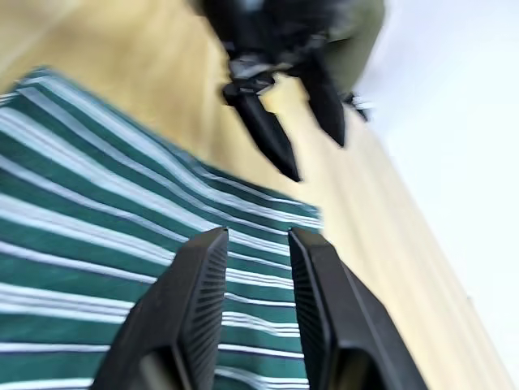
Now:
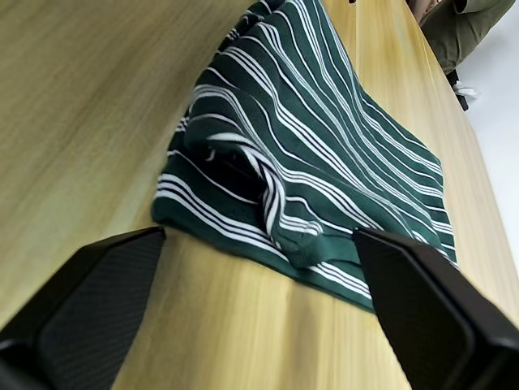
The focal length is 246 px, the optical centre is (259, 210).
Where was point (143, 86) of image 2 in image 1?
out of view
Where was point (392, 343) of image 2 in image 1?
on the gripper
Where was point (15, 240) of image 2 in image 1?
out of view
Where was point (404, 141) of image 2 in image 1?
[277, 203]
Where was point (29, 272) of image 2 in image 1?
out of view
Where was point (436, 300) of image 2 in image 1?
on the gripper
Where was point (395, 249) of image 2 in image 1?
on the gripper
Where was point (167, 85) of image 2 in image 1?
out of view
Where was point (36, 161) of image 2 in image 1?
out of view
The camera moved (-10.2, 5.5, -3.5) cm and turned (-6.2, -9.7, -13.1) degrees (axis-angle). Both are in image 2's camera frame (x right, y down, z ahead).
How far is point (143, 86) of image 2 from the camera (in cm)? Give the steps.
Same point in image 1: out of view, so can't triangulate
Estimated depth ≈ 11.4 cm
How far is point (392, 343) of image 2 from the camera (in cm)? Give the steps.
Same point in image 1: it moves with the camera, so can't triangulate
Estimated depth ≈ 7.5 cm
